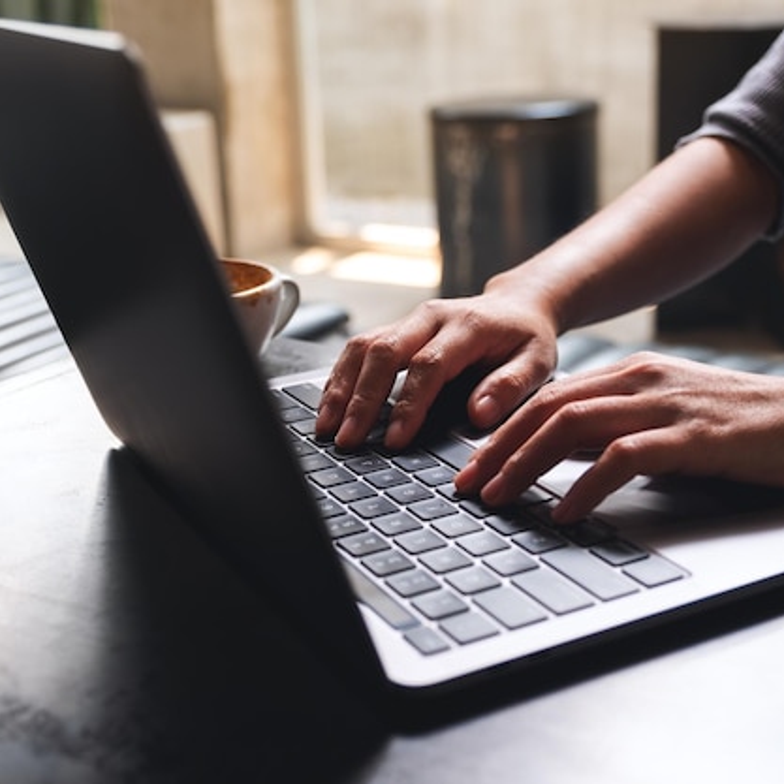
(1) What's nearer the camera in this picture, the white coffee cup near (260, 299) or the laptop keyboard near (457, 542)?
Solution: the laptop keyboard
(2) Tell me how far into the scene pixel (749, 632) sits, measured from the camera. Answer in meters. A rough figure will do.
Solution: 0.72 m
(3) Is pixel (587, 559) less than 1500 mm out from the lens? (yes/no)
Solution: yes
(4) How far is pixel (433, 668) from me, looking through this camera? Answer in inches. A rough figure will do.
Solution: 27 in
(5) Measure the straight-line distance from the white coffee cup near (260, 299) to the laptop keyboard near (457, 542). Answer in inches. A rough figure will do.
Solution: 10 in
